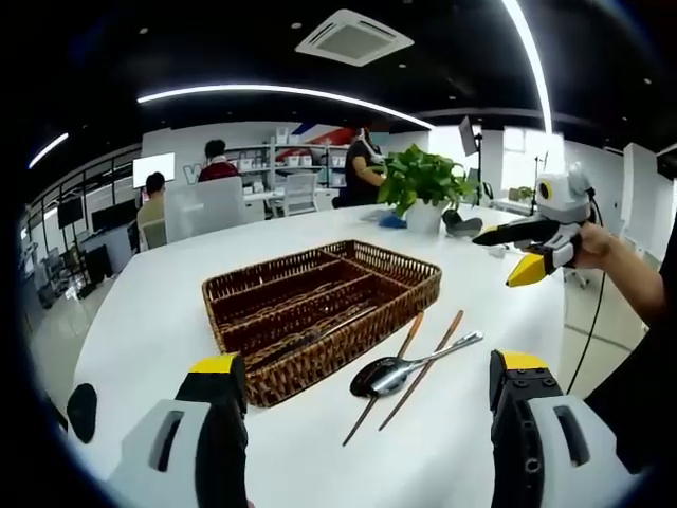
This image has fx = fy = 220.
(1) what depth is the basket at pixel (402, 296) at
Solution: Approximately 287 millimeters
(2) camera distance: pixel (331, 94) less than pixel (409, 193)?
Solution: No
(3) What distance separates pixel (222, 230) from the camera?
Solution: Approximately 917 millimeters
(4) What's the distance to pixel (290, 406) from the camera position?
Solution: Approximately 182 millimeters
